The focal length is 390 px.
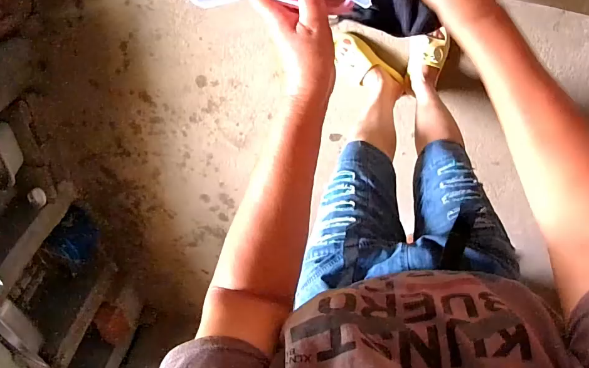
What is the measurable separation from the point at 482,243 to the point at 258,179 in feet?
1.24

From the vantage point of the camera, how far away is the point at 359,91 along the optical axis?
111.7 centimetres

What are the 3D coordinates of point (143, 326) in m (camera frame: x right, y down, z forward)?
(-0.968, 0.854, 2.161)

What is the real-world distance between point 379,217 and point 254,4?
444 millimetres

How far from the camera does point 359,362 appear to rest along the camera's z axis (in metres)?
0.22

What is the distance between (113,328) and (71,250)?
58.4 cm

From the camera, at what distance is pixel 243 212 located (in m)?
0.36

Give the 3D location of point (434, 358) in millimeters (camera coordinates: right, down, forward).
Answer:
(93, 121, 235)

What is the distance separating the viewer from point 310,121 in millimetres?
337

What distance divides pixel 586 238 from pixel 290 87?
0.27m

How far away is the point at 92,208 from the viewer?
1.75 metres

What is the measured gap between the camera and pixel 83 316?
6.008 ft

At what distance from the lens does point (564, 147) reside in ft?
0.77

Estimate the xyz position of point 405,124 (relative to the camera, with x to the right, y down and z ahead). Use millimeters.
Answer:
(369, -200, 1250)

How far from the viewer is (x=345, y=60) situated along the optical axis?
3.491ft

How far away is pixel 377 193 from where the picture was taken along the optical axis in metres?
0.70
